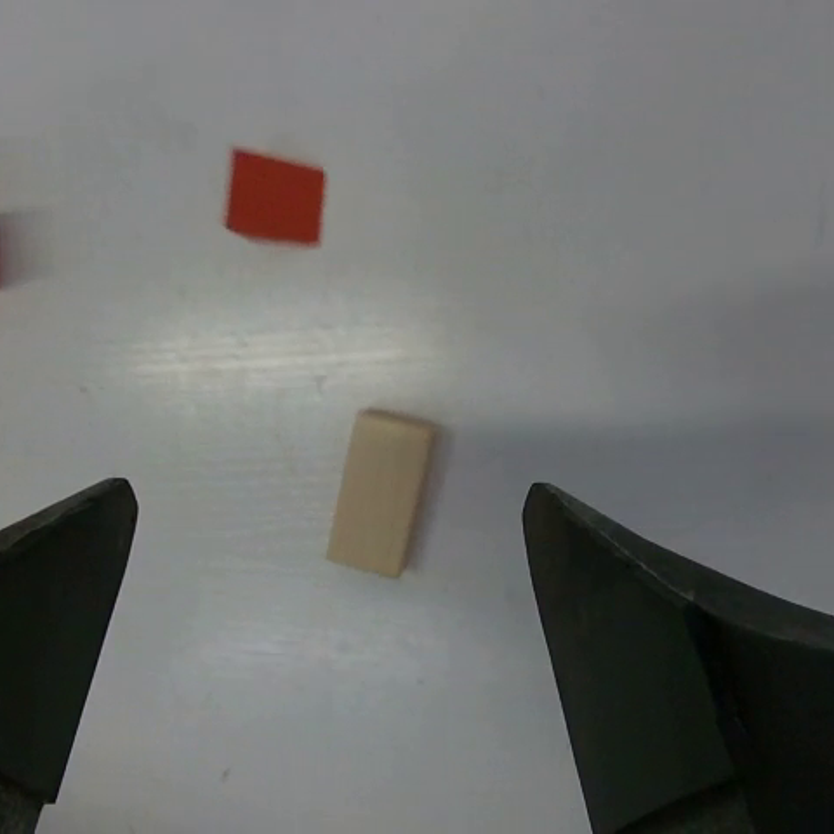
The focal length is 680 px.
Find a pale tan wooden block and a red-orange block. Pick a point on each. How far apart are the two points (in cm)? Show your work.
Pale tan wooden block: at (393, 443), depth ~ 25.4 cm
Red-orange block: at (277, 195), depth ~ 26.8 cm
Difference across the image ~ 10.7 cm
Depth difference = 26.8 - 25.4 = 1.4 cm
Total distance = sqrt(difference across the image**2 + depth difference**2) = sqrt(10.7**2 + 1.4**2) = 10.8 cm
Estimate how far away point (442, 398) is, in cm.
26.0
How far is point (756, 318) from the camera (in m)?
0.233
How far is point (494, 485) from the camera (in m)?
0.258
